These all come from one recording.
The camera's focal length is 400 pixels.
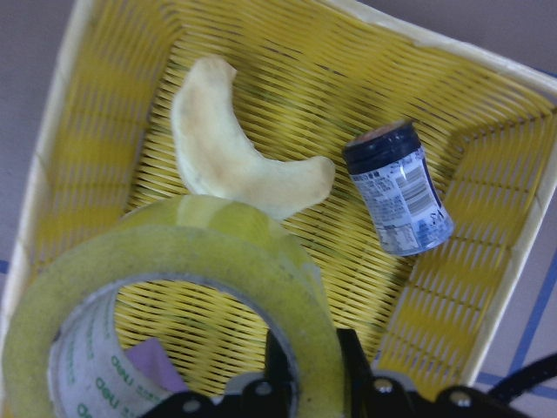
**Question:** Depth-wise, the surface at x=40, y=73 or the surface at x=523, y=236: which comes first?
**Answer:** The surface at x=523, y=236 is nearer the lens.

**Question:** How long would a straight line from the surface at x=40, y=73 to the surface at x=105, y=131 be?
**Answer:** Roughly 8 centimetres.

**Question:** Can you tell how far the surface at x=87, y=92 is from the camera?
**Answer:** I'd say 23 centimetres.

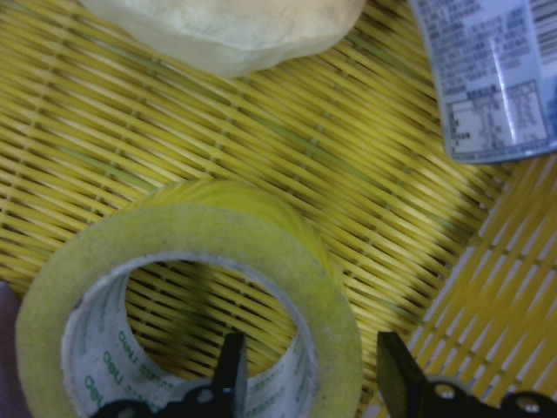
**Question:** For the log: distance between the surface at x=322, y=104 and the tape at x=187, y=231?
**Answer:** Around 8 centimetres.

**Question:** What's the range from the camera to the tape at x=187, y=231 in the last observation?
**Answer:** The depth is 12 centimetres.

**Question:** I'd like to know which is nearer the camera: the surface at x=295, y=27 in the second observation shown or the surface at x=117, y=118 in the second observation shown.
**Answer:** Closer: the surface at x=295, y=27 in the second observation shown

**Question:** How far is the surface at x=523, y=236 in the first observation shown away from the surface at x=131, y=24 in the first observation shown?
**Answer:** I'd say 26 centimetres.

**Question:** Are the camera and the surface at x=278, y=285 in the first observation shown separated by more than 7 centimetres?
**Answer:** yes

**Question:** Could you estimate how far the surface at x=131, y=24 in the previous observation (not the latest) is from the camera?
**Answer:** 23 centimetres or so.

